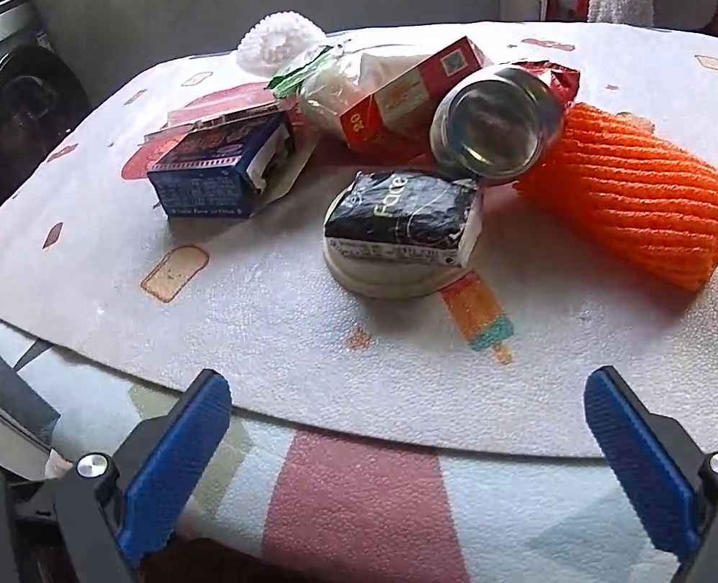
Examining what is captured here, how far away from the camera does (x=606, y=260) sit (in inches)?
7.40

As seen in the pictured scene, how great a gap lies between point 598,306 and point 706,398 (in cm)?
6.5

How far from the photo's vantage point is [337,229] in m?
0.196

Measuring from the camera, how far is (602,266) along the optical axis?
7.36 inches

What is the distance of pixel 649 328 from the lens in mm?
159

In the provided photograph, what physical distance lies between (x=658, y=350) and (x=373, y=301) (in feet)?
0.429

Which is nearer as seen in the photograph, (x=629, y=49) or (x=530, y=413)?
(x=530, y=413)

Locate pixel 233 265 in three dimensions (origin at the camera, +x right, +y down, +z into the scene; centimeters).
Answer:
(-7.4, -1.4, 25.3)

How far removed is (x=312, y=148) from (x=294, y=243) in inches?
2.97

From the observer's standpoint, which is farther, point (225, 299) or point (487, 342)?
point (225, 299)

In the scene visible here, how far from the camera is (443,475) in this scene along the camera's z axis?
15.0cm

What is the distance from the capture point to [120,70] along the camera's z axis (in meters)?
1.077

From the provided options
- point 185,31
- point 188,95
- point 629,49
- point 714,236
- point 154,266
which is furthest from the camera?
point 185,31

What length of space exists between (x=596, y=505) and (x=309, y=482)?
0.107 metres

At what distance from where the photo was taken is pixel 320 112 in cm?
26.6

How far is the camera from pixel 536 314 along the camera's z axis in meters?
0.181

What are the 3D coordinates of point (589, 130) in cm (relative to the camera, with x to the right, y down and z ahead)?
(11.4, -7.9, 18.8)

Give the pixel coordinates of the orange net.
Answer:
(635, 194)
